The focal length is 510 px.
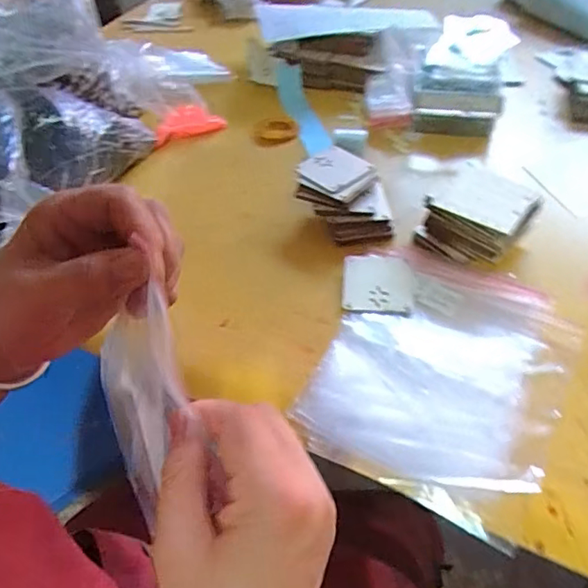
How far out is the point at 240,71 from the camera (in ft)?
2.80

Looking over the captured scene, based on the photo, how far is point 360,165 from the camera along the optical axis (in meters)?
0.61

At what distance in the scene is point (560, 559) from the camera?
0.38 meters

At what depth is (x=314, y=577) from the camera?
0.22m

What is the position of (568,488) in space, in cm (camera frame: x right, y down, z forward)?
(21.6, 15.3, 40.3)

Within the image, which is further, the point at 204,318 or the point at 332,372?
the point at 204,318

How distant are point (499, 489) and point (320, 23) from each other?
2.180ft

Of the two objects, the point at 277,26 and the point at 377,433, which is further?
the point at 277,26

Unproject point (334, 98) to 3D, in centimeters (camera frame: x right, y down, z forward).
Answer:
(6.7, -32.3, 84.8)

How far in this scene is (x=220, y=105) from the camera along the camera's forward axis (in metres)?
0.82

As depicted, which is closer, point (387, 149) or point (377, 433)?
point (377, 433)

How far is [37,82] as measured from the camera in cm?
62.4

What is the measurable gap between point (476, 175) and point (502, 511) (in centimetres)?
35.9

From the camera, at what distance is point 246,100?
82.3cm

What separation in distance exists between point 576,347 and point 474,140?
13.71 inches

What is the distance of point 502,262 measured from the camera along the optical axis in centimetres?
53.6

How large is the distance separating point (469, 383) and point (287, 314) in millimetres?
192

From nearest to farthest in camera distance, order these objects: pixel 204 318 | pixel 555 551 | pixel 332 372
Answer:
1. pixel 555 551
2. pixel 332 372
3. pixel 204 318

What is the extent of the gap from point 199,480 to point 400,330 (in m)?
0.32

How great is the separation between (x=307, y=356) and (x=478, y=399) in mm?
163

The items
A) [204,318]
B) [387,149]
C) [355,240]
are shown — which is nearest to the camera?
[204,318]

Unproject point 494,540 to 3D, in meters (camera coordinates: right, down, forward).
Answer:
(0.155, 0.190, 0.395)

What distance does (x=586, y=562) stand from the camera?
37.7 centimetres
